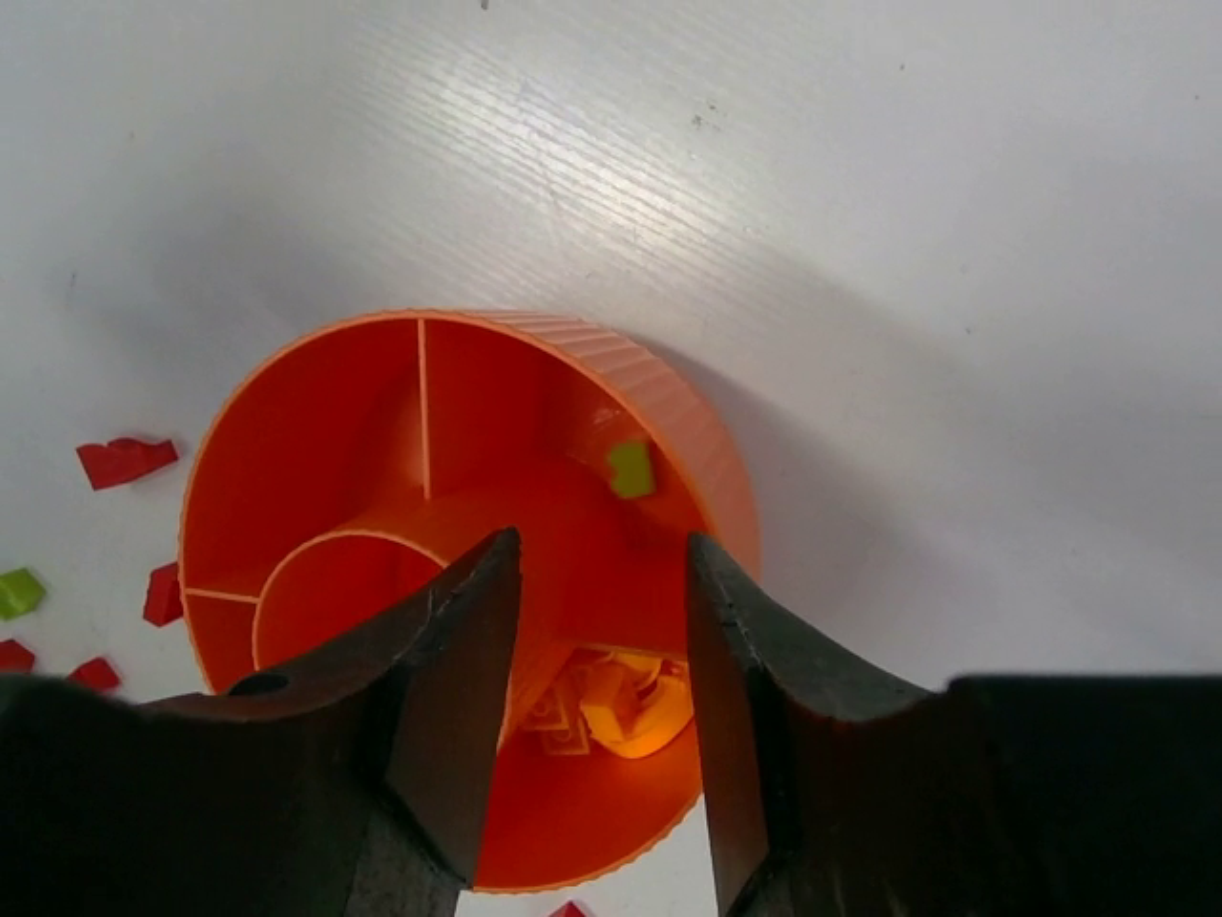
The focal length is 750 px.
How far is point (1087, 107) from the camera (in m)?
0.206
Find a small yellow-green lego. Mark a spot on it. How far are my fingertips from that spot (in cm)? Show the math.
Where the fingertips would meet: pixel (599, 547), depth ≈ 14.9 cm
Small yellow-green lego: pixel (634, 482), depth ≈ 22.6 cm
Forward = object depth - fingertip depth = 22.6 - 14.9 = 7.7 cm
Right of the fingertips ≈ 0.8 cm
Down from the fingertips ≈ -1.0 cm
Distance = √(forward² + right² + down²) = √(7.7² + 0.8² + (-1.0)²) = 7.8 cm
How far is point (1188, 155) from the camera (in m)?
0.202
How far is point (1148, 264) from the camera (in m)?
0.210
